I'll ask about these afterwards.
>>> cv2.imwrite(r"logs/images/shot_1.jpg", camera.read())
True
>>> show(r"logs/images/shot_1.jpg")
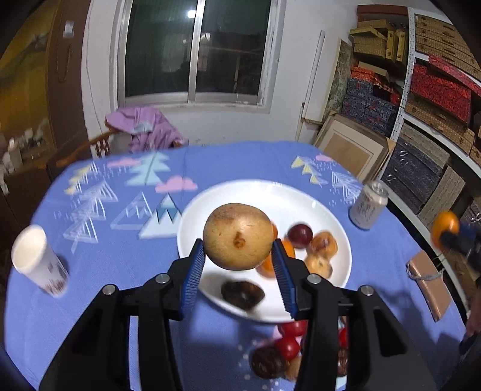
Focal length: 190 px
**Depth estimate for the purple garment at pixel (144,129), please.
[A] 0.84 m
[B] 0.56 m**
A

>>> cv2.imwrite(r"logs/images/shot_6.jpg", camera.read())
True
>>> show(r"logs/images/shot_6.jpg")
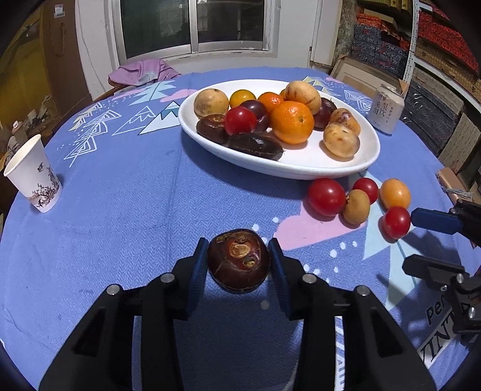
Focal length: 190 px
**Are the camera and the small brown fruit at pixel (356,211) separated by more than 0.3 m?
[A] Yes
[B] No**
B

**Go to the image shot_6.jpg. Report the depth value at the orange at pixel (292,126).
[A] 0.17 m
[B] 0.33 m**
A

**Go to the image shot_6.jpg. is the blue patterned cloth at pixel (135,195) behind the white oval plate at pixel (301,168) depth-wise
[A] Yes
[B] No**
A

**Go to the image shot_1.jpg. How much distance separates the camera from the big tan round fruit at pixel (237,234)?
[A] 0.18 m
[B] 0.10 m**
B

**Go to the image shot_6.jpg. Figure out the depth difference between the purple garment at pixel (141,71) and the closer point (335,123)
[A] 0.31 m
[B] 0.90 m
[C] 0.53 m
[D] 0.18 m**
C

